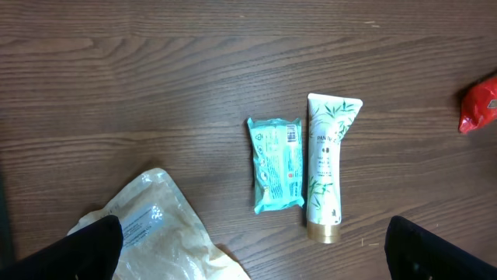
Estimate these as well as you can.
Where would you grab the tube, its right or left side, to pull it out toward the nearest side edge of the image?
Right.
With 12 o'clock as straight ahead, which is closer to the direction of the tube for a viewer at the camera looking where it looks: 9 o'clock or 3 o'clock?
3 o'clock.
